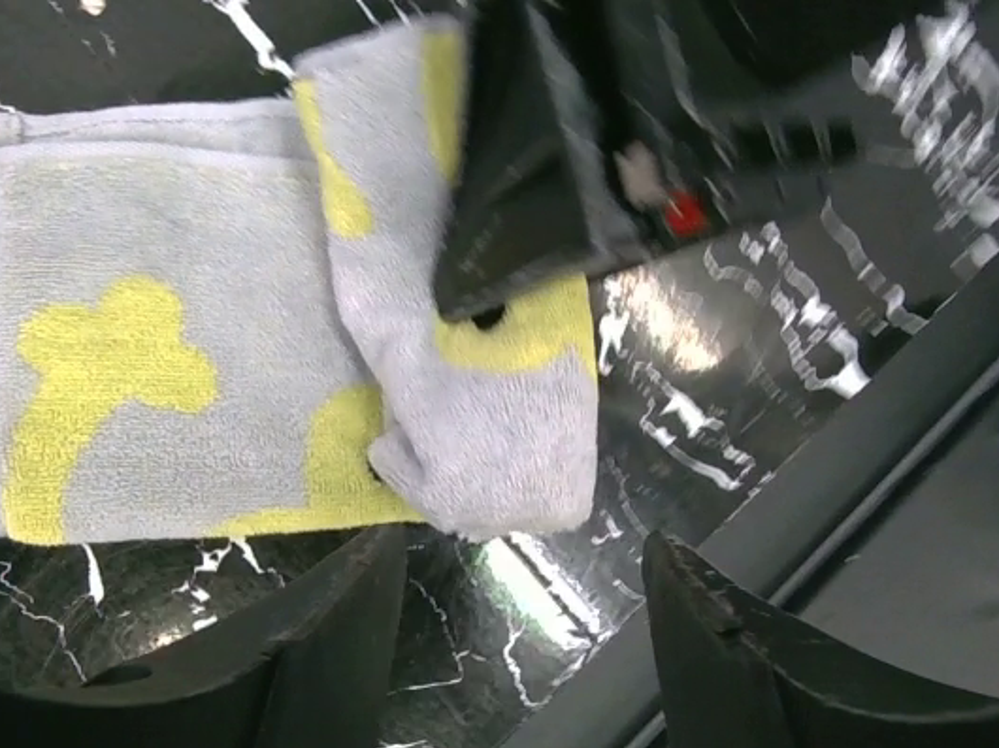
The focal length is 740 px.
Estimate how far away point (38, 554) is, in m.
0.211
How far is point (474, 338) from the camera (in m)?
0.195
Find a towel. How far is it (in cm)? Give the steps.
Position in the image: (149, 372)
Opposite edges: (158, 108), (173, 536)
Apparent size = sqrt((173 - 158)^2 + (536 - 108)^2) = 428 px
True size ≈ 13.0 cm
Distance = focal length * true size / apparent size = 740 * 13.0 / 428 = 22.5 cm
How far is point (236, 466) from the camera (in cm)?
22.1
